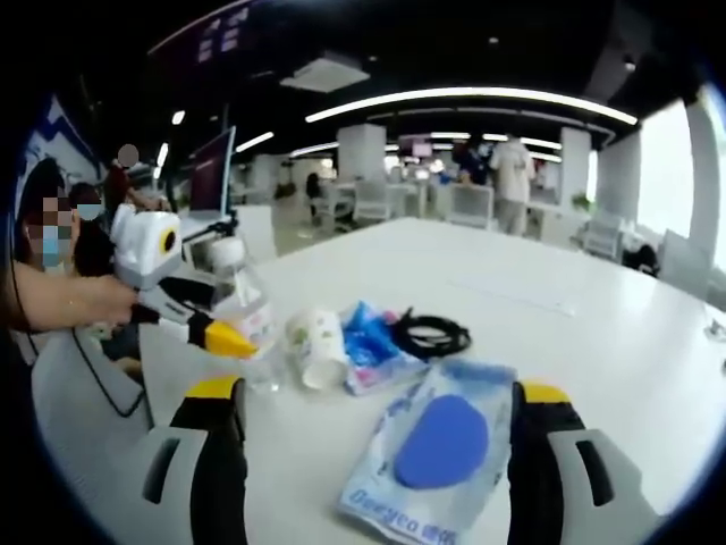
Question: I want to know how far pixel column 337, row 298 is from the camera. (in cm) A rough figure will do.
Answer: ~45 centimetres.

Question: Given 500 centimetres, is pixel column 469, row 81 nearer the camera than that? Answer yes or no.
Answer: Yes.

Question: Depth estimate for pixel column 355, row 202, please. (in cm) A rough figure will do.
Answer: ~304 centimetres.

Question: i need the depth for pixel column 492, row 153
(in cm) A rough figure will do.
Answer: ~215 centimetres.

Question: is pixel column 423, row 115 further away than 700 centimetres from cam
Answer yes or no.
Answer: No.

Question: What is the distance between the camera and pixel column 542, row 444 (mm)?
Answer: ~49 millimetres.

